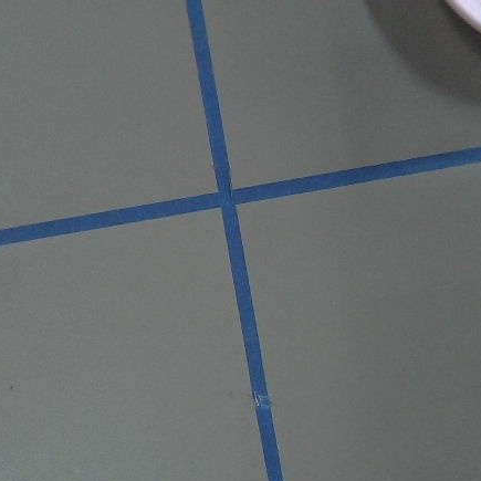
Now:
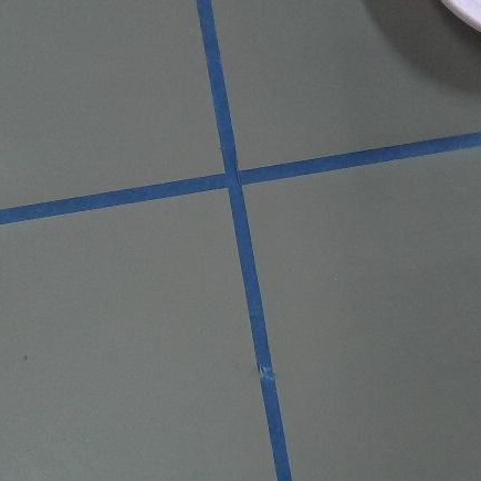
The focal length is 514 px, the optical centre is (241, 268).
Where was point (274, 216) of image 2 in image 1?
[270, 237]
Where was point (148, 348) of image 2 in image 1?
[139, 376]
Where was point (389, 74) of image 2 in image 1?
[392, 85]
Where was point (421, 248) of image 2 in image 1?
[425, 269]
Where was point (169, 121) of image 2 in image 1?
[158, 137]
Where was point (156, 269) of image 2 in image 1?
[146, 293]
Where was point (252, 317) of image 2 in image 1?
[247, 343]
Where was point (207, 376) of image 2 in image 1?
[200, 404]
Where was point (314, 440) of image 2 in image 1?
[312, 469]
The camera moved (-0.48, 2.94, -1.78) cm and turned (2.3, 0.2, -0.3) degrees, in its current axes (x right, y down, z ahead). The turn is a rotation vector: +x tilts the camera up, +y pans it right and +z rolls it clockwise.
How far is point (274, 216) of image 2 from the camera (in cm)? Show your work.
Same point in image 1: (270, 237)
Lens distortion: small
Corrected for the turn = (270, 237) rotated by (-2.3, -0.2, 0.3) degrees = (268, 258)
Shift in y = 258 - 216 = 42 px
Pixels from centre = 258 - 268 = -10 px
Depth = (focal length * move down - pixels from centre * move ahead) / shift = (514 * 2.94 - (-10) * (-1.78)) / 42 = (1511.16 - 17.8) / 42 = 1493.36 / 42 = 35.6 cm
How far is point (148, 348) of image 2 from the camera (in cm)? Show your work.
Same point in image 1: (139, 376)
Lens distortion: small
Corrected for the turn = (139, 376) rotated by (-2.3, -0.2, 0.3) degrees = (136, 397)
Shift in y = 397 - 348 = 49 px
Pixels from centre = 397 - 268 = 129 px
Depth = (focal length * move down - pixels from centre * move ahead) / shift = (514 * 2.94 - 129 * (-1.78)) / 49 = (1511.16 - (-229.62)) / 49 = 1740.78 / 49 = 35.5 cm
